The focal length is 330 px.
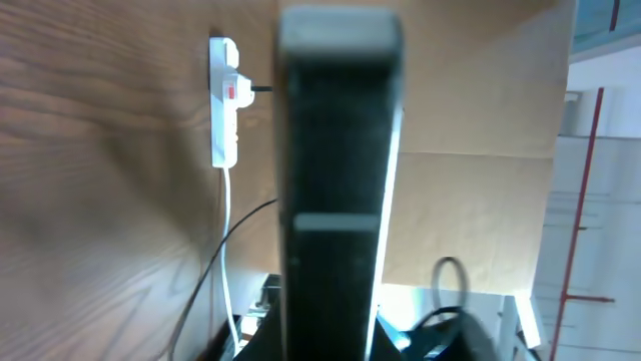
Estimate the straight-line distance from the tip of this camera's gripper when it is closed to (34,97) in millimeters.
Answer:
265

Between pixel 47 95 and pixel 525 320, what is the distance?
3.999 metres

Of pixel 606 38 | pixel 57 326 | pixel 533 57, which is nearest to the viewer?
pixel 57 326

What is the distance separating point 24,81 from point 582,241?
4.234 metres

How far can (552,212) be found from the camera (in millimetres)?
3278

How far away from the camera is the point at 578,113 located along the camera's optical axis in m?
3.142

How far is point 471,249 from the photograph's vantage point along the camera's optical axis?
962 millimetres

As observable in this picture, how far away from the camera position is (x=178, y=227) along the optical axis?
448mm

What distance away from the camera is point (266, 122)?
88.5cm

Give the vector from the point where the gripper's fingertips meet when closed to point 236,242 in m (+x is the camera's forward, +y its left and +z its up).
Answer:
(0.595, 0.182, -0.096)

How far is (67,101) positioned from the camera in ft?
0.849

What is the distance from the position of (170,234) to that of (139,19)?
256mm

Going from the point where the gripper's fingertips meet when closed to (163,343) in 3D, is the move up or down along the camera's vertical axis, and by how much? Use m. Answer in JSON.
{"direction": "down", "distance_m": 0.180}

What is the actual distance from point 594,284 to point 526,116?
3.537 m

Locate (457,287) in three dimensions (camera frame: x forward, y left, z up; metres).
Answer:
(0.984, -0.408, -0.323)

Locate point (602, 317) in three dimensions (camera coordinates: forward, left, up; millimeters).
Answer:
(3351, -2907, -1417)

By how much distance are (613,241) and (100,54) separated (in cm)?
435.6

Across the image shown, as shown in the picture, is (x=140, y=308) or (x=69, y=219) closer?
(x=69, y=219)

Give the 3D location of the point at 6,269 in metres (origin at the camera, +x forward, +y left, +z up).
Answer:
(0.221, 0.216, -0.060)

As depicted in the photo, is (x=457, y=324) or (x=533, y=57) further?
(x=533, y=57)

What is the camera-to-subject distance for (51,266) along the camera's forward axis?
0.832 feet

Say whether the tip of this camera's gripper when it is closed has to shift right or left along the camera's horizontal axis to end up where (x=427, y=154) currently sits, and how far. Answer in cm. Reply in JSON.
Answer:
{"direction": "right", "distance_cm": 30.1}

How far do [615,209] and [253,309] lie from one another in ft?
12.701

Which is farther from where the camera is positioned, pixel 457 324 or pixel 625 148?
pixel 625 148

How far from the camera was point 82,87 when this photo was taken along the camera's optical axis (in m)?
0.272

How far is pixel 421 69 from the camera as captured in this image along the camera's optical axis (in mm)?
898

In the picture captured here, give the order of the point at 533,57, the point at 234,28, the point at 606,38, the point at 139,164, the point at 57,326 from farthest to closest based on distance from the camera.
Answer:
the point at 606,38, the point at 533,57, the point at 234,28, the point at 139,164, the point at 57,326
